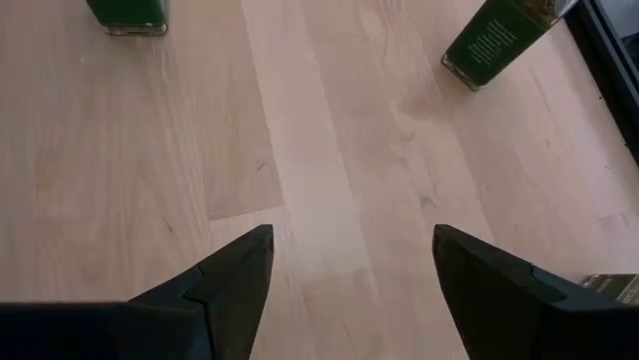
Describe the move, relative to the hand, that would put the fingertips at the green-lidded spice jar at <130, 16>.
[A] 0.136 m right, 0.083 m up, 0.138 m forward
[B] 0.136 m right, 0.083 m down, 0.138 m forward
[C] 0.136 m left, 0.083 m down, 0.138 m forward
[D] 0.136 m left, 0.083 m up, 0.138 m forward
Answer: [D] 0.136 m left, 0.083 m up, 0.138 m forward
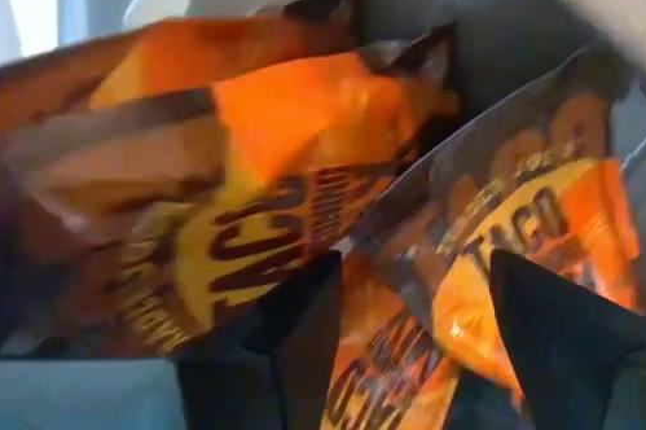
Describe the move, relative to the hand, that would put the fingertips at the orange-brown packet at <176, 55>.
[A] 0.040 m right, 0.055 m up, 0.030 m back
[B] 0.040 m left, 0.055 m down, 0.030 m back
[C] 0.040 m right, 0.055 m down, 0.030 m back
[D] 0.040 m left, 0.055 m up, 0.030 m back
Answer: [D] 0.040 m left, 0.055 m up, 0.030 m back
